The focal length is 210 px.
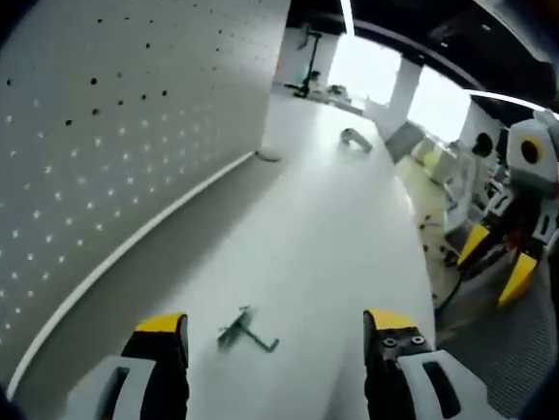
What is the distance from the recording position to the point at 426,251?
157.9 cm

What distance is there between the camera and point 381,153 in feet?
2.302

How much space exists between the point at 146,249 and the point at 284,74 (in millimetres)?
5268

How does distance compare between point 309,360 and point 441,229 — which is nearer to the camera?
point 309,360

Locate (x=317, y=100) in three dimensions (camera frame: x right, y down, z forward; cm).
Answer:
(62.5, -179.0, 299.3)

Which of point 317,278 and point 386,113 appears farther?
point 386,113

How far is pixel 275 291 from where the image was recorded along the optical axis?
19.0cm

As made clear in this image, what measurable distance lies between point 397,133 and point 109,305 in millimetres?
1242

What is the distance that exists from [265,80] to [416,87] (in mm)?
5673

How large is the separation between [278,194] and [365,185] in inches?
8.69

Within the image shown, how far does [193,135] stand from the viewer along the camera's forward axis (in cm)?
23.1

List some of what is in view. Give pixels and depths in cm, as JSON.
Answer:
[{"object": "green hook assembly", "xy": [243, 328], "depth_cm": 15.3}, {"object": "white pegboard", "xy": [105, 146], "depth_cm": 12.1}, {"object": "white table", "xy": [328, 233], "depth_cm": 27.5}]

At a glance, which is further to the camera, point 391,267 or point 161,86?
point 391,267

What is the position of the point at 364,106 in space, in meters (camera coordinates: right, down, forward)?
(2.182, -2.653, 4.461)

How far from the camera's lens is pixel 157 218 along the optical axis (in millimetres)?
223

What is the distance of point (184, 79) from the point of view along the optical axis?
0.171m

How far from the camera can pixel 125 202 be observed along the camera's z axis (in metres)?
0.166

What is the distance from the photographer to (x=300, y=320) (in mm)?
169
